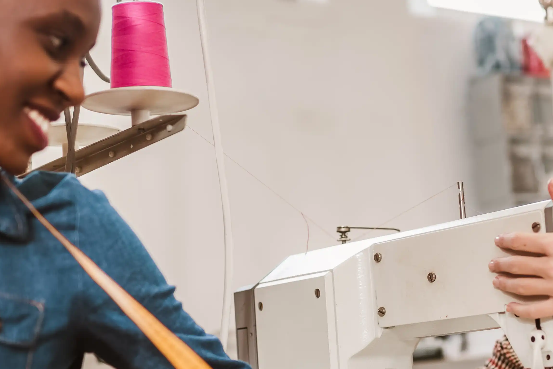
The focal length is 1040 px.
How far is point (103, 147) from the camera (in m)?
1.652
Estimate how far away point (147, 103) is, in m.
1.623
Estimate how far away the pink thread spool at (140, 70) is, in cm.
164.6
